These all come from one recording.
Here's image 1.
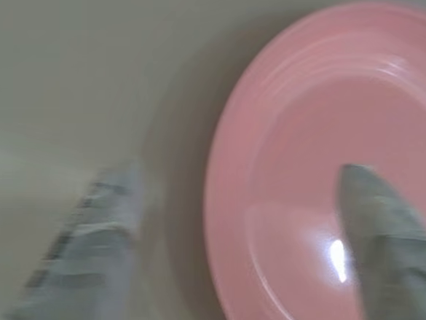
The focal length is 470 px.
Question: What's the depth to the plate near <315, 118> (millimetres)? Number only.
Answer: 234

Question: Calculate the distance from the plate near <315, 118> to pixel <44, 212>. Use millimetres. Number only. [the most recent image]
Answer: 133

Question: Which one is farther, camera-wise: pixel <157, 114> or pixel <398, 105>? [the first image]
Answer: pixel <398, 105>

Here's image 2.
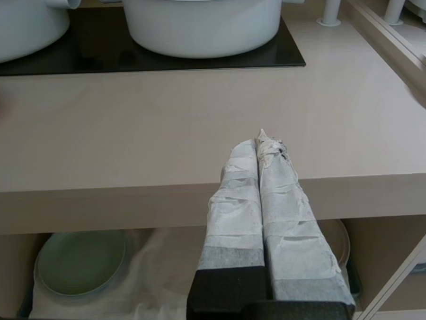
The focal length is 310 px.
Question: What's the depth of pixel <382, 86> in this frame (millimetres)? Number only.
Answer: 456

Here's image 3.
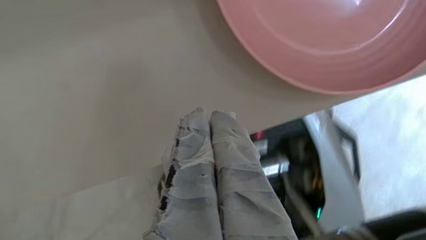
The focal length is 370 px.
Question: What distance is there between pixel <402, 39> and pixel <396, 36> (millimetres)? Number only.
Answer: 5

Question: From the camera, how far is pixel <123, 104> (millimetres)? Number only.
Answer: 252

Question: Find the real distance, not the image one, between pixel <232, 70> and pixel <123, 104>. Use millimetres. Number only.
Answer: 81

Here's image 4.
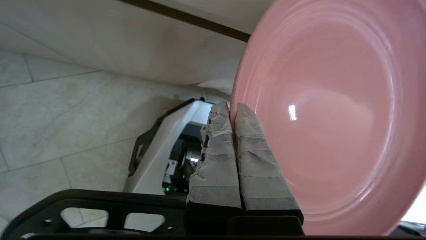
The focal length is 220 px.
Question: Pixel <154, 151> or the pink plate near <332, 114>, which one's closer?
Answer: pink plate near <332, 114>

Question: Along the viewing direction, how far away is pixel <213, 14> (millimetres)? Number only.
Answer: 178

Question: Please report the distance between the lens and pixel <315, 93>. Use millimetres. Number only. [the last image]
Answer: 168

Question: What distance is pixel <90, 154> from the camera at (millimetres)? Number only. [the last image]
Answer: 937

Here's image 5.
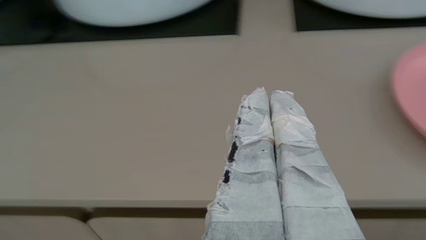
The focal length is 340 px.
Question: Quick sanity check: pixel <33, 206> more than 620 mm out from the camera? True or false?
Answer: False

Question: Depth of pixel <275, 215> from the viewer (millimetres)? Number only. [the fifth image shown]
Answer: 80

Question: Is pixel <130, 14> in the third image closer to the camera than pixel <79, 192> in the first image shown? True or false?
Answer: False

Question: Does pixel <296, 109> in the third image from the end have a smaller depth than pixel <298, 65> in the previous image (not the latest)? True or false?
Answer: False

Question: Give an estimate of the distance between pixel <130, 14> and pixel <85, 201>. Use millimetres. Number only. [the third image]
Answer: 1051

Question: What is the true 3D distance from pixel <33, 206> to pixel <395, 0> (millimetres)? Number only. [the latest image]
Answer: 512

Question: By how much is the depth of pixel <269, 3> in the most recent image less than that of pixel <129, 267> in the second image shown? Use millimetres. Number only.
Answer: 158

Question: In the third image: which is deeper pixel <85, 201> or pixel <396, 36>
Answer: pixel <85, 201>

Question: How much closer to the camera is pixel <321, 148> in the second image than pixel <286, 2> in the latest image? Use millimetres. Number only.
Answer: 188

